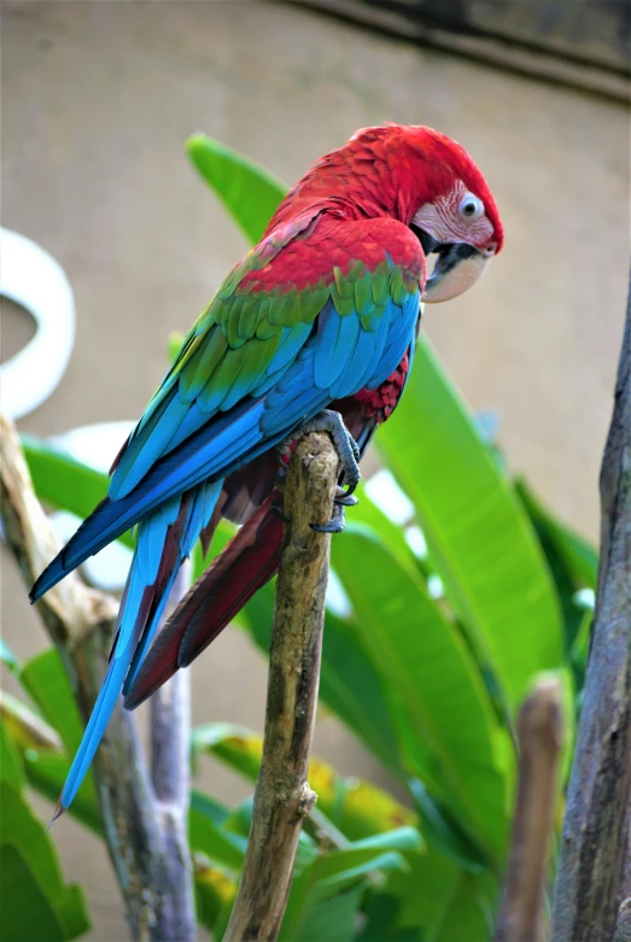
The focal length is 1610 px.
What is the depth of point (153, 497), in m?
1.438
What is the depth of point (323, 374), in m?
1.512
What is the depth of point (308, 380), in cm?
151.2
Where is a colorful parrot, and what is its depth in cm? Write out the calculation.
Pixel: (276, 390)
Endpoints: (59, 809), (440, 134)
Apparent size = sqrt((440 - 59)^2 + (809 - 134)^2) = 775 px
Actual size: about 74.0 cm
Distance from the camera = focal length * actual size / apparent size = 1610 * 74.0 / 775 = 153.7 cm
